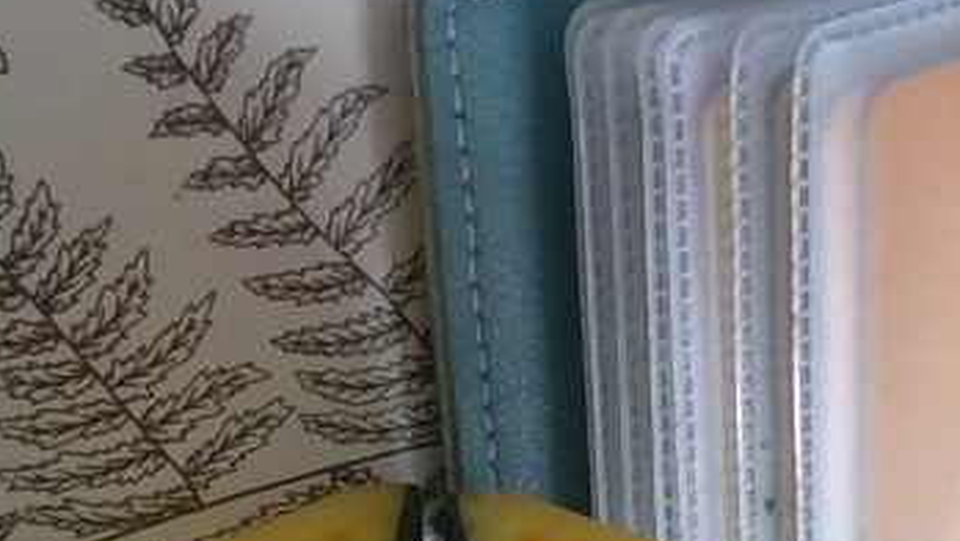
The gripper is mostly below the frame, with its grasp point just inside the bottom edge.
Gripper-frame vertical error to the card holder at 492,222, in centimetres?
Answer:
up: 2.7
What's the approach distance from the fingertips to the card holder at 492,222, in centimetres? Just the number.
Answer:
0.8
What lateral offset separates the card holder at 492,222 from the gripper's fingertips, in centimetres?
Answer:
right: 0.4
